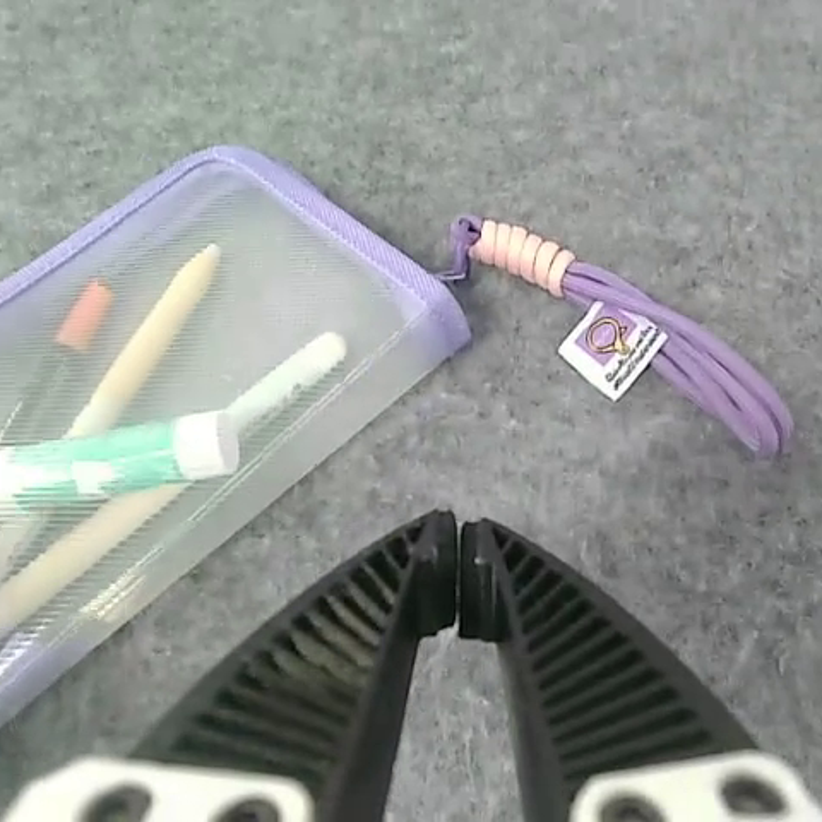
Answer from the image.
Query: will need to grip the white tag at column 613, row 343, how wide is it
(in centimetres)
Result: Roughly 2.9 centimetres.
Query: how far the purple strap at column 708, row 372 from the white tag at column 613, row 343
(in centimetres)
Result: 3.6 centimetres or so.
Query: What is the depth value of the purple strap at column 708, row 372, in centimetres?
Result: Estimated at 26.7 centimetres.
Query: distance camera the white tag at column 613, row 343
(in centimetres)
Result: Looks like 28.1 centimetres.
